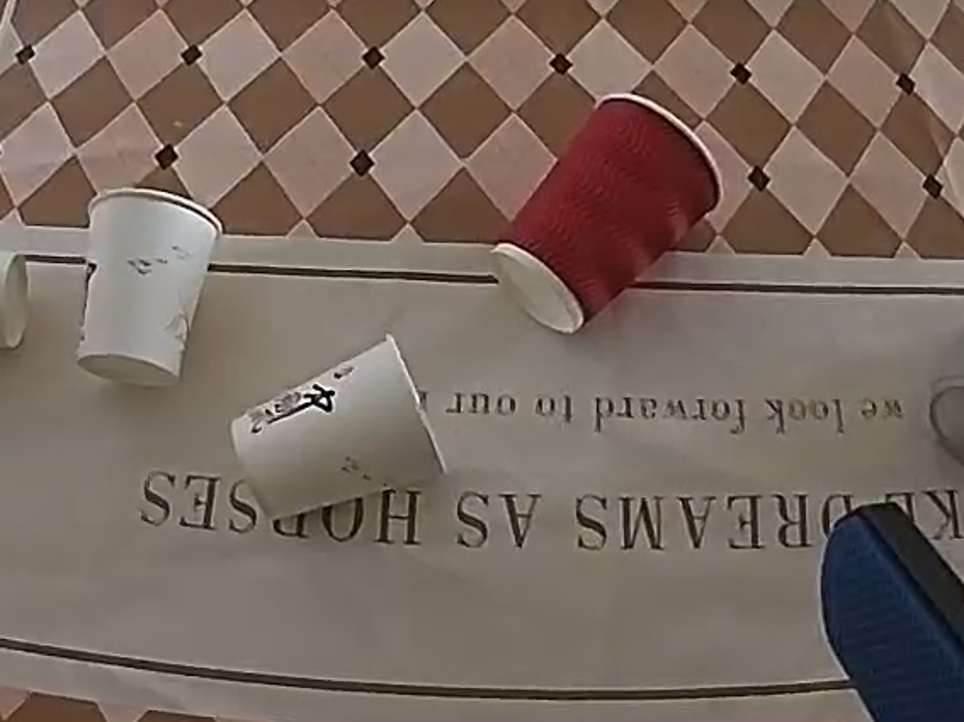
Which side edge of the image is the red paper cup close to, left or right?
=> right
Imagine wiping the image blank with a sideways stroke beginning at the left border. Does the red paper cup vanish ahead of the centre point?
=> no
